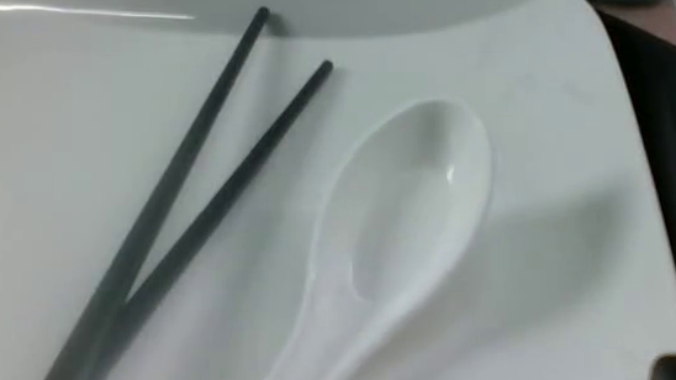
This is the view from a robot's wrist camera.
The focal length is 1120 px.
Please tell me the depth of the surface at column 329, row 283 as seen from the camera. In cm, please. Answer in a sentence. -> In camera coordinates, the surface at column 329, row 283 has a depth of 30.7 cm.
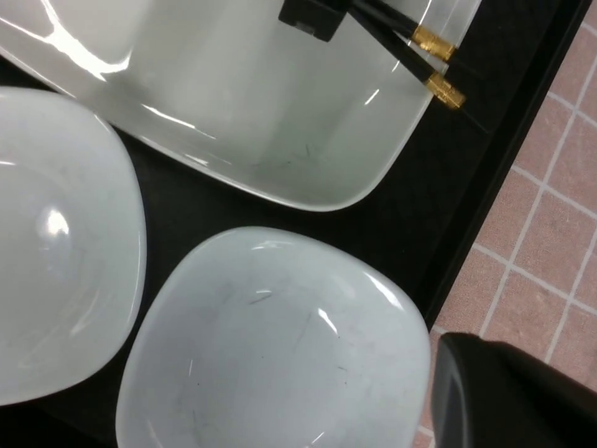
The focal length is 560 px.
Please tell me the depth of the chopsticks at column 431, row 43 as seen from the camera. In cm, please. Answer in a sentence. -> In camera coordinates, the chopsticks at column 431, row 43 has a depth of 26.4 cm.
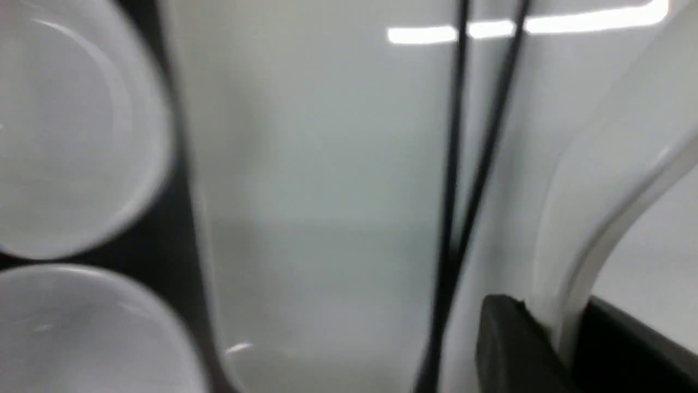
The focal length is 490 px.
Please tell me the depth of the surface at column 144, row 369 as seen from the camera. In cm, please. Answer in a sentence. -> In camera coordinates, the surface at column 144, row 369 has a depth of 25.2 cm.
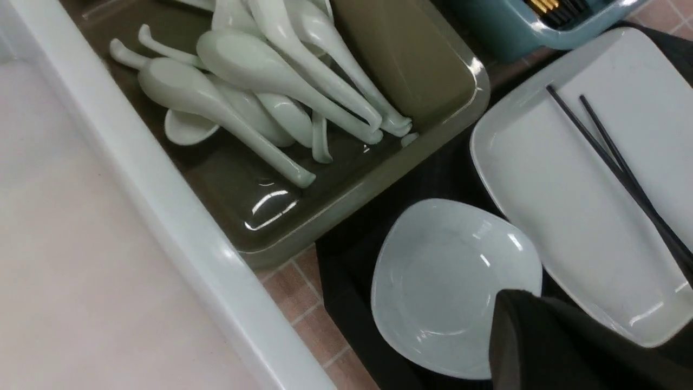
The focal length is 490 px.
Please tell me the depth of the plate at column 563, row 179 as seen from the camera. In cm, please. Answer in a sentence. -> In camera coordinates, the plate at column 563, row 179 has a depth of 42.6 cm.
